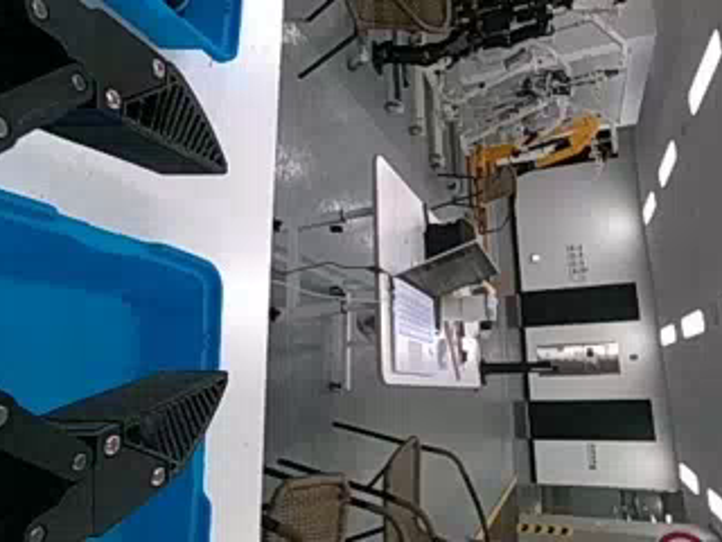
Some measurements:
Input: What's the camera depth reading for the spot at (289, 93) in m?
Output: 2.321 m or so.
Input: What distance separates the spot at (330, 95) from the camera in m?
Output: About 2.712 m.
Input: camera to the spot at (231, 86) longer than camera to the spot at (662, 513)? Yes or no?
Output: no
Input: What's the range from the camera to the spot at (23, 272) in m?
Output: The spot at (23, 272) sits about 0.364 m away.
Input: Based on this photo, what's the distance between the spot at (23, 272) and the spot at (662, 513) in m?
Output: Roughly 8.570 m.
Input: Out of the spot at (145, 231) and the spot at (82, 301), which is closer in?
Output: The spot at (82, 301) is closest.
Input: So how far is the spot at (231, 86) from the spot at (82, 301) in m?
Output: roughly 0.344 m
